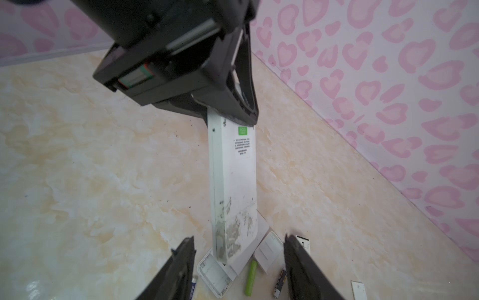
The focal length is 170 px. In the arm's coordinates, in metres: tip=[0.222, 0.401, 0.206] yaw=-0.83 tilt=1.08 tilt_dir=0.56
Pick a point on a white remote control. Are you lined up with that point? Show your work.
White remote control: pixel (233, 187)
Spot straight below the gripper: (219, 252)
Gap right in the picture ≈ 0.005 m
Gap up in the picture ≈ 0.041 m
Picture right, in the arm's axes = (cos(yaw), sin(yaw)) = (cos(-0.83), sin(-0.83)) = (0.675, -0.738)
Picture up, in the arm's axes = (-sin(yaw), cos(yaw)) = (0.738, 0.675)
Move = gap right × picture right + gap up × picture up = 0.005 × (0.675, -0.738) + 0.041 × (0.738, 0.675) = (0.034, 0.024) m
New position = tip + move = (0.222, 0.401) + (0.034, 0.024) = (0.256, 0.425) m
Length of the move = √(0.034² + 0.024²) = 0.042 m
Lined up (within 0.02 m)? 0.042 ≥ 0.02, so no
